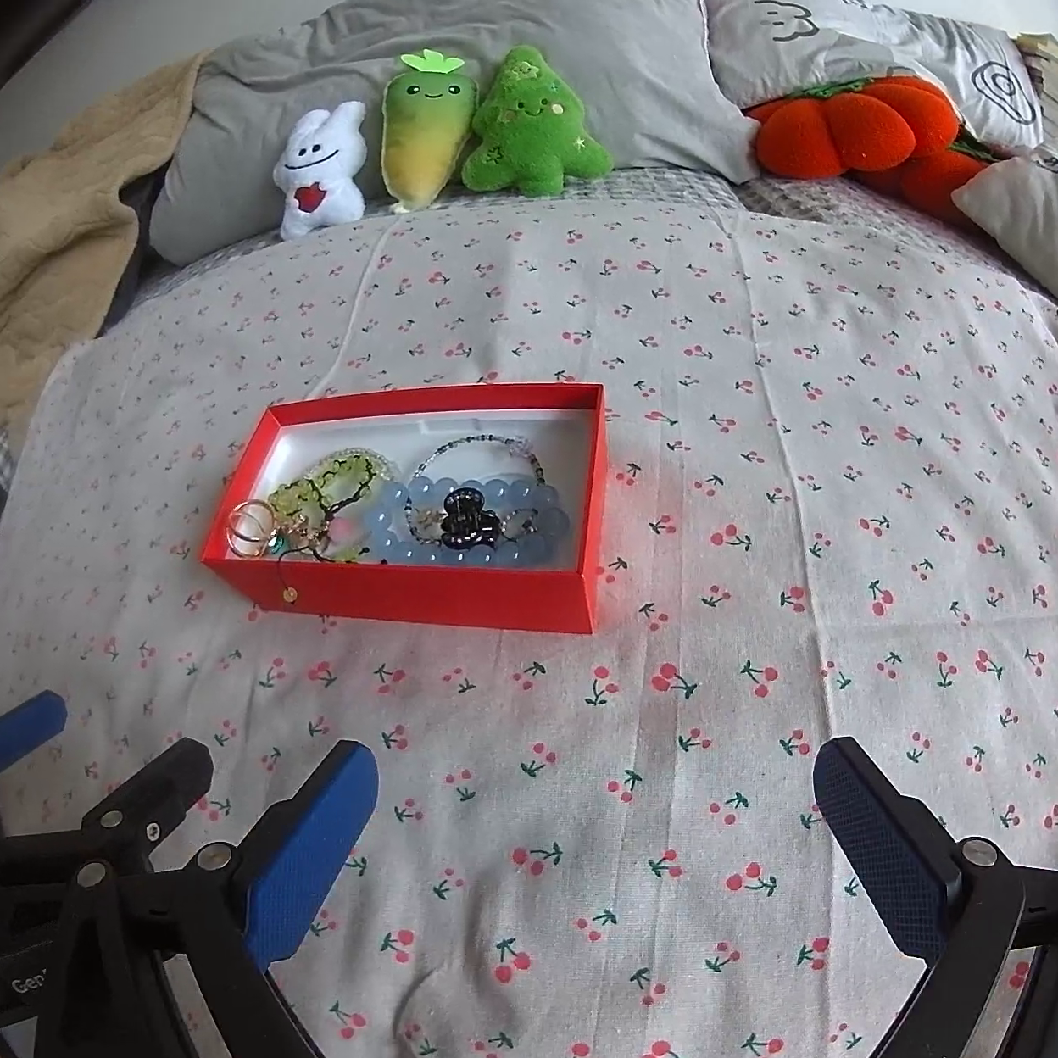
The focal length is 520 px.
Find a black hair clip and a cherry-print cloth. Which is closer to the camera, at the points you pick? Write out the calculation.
Black hair clip: pixel (467, 515), depth: about 19.3 cm
Cherry-print cloth: pixel (849, 548), depth: about 23.1 cm
Depths: 19.3 < 23.1
Closer: black hair clip
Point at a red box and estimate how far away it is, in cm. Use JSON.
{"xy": [425, 595], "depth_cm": 19.7}
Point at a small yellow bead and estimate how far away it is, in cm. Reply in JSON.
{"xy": [288, 595], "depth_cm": 21.0}
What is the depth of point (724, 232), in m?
0.35
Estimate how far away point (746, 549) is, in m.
0.23
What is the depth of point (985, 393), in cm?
28.8
